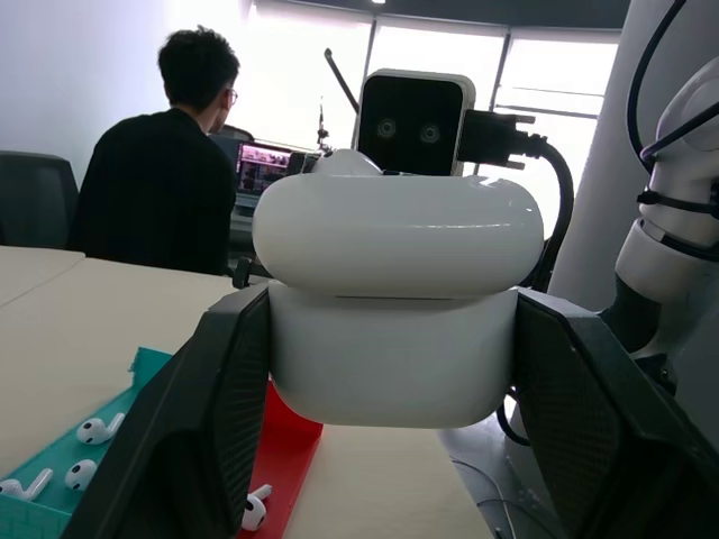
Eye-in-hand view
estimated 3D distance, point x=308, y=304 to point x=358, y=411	0.02 meters.
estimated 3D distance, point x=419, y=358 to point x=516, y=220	0.03 meters.
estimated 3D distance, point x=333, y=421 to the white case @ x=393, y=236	0.04 meters.
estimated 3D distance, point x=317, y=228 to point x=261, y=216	0.01 meters.
